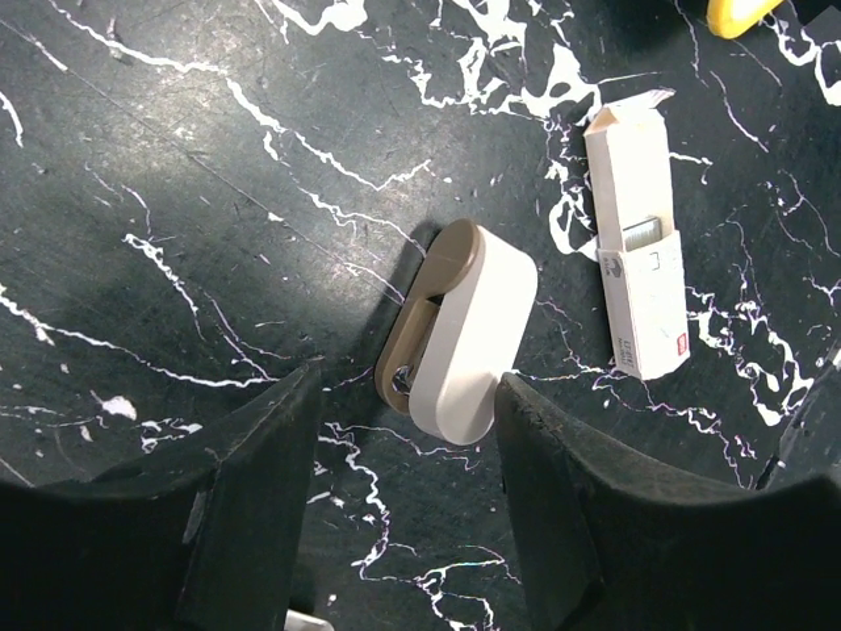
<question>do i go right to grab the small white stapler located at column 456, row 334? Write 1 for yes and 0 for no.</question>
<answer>1</answer>
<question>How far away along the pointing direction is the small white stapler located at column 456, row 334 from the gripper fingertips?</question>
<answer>0.010 meters</answer>
